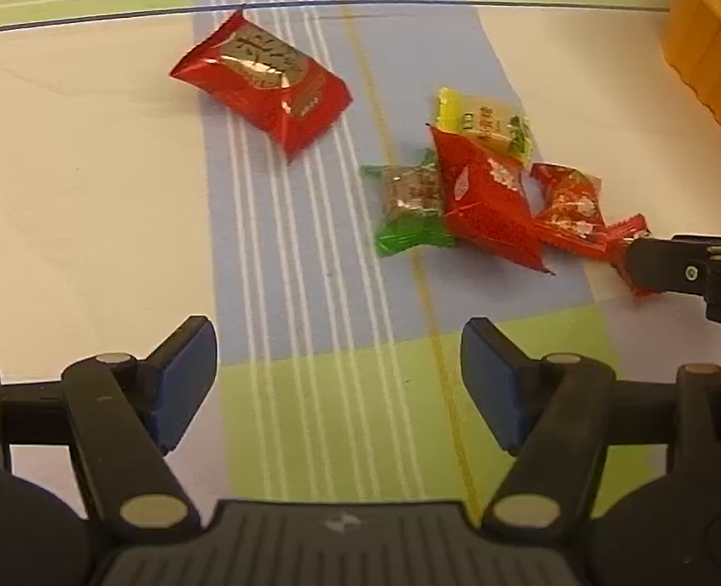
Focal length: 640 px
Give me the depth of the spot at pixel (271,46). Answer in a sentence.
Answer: That's 0.234 m.
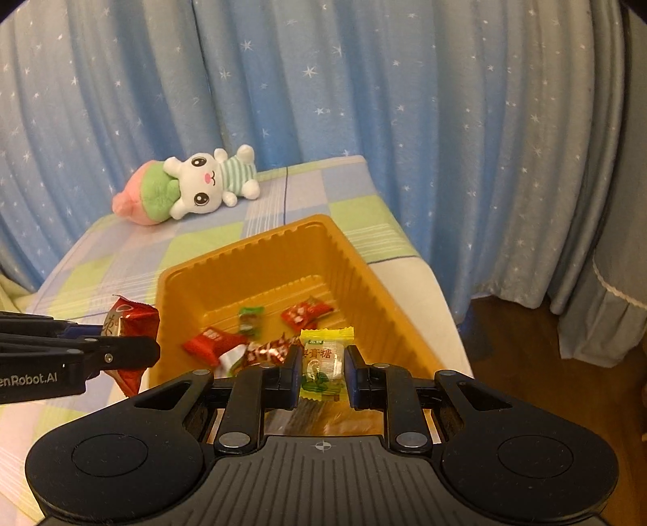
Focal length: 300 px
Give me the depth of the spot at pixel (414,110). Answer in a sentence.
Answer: That's 0.687 m.
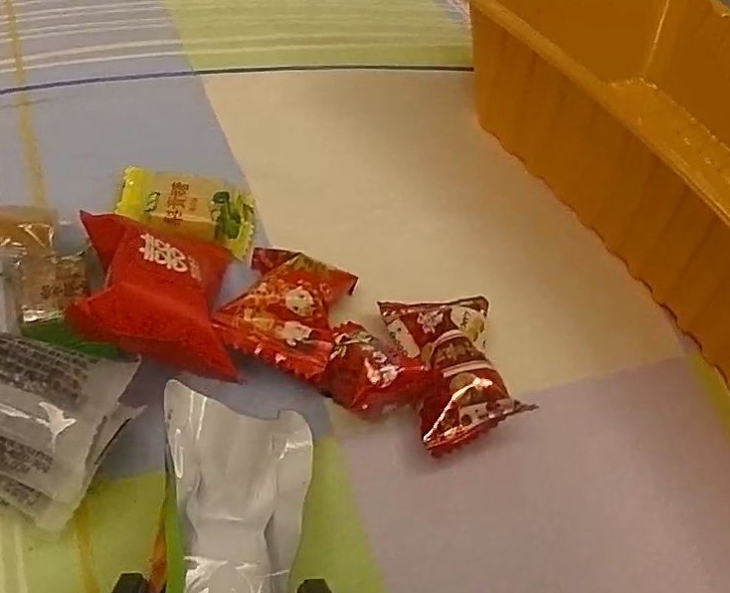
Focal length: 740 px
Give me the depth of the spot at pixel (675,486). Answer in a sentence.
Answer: That's 0.221 m.
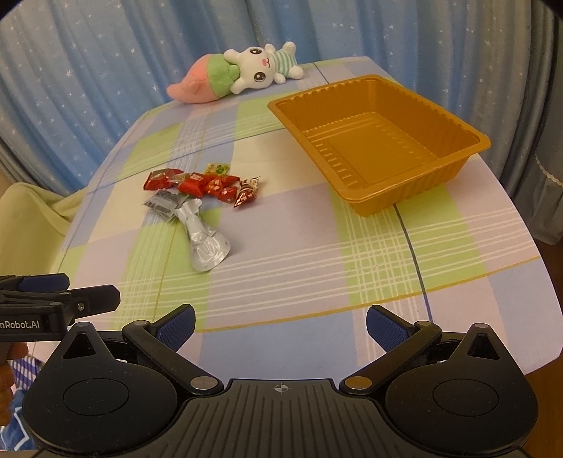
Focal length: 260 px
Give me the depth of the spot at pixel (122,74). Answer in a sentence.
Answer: That's 0.682 m.
